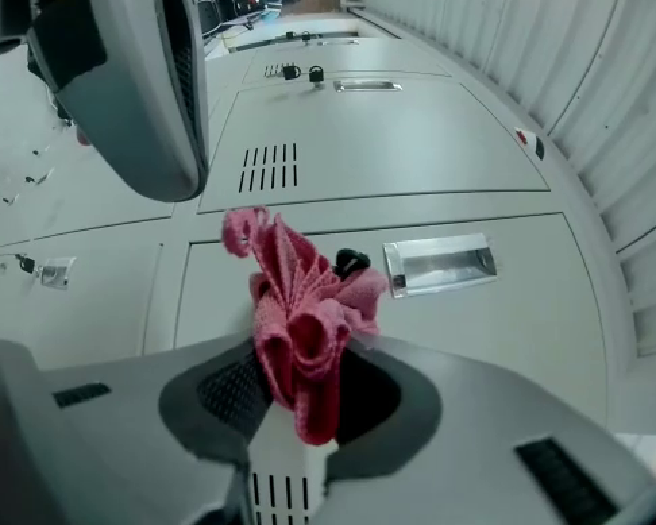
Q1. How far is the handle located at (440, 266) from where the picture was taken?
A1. 6.1 in.

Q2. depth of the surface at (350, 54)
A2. 12.0 in.

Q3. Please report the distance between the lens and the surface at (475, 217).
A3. 6.7 in.

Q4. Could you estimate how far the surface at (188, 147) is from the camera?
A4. 2.0 in.

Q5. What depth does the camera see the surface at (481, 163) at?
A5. 7.6 in.

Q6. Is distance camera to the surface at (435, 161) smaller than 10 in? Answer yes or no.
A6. Yes.

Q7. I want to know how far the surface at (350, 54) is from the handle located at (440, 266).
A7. 18.5 in.

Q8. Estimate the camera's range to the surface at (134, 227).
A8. 6.4 in.

